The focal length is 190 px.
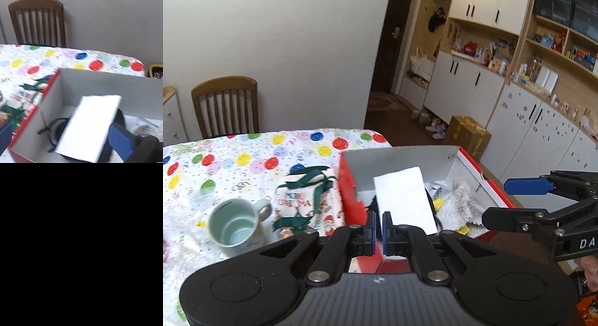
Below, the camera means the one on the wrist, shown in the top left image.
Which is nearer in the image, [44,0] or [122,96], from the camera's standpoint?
[122,96]

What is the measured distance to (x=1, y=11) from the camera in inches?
53.09

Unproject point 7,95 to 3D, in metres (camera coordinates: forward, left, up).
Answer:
(0.501, 0.201, -0.038)

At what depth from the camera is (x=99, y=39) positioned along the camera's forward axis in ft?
4.45

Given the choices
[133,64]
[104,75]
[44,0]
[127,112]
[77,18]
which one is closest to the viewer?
[104,75]

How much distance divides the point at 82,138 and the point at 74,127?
0.105ft

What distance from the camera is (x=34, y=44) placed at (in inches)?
55.48

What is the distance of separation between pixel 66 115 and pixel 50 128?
63 mm

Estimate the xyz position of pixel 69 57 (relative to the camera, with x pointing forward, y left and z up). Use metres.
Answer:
(0.627, 0.038, 0.079)

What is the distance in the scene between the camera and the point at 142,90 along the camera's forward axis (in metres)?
0.37

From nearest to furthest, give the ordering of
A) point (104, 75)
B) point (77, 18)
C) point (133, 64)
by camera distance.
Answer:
point (104, 75) < point (133, 64) < point (77, 18)

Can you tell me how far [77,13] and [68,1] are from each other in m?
0.10

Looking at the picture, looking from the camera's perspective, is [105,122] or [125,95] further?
[125,95]

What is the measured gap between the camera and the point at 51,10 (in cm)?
122.6

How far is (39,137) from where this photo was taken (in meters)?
0.34

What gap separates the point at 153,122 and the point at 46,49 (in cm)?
44.8

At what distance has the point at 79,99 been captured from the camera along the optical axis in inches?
17.08

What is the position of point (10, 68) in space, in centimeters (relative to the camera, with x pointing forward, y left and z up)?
(60.1, 23.1, 4.4)

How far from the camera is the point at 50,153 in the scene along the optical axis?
356mm

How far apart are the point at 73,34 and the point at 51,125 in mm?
1075

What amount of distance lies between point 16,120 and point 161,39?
1.17 meters

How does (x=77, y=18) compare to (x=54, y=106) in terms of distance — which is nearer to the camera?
(x=54, y=106)

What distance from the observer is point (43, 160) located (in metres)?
0.34
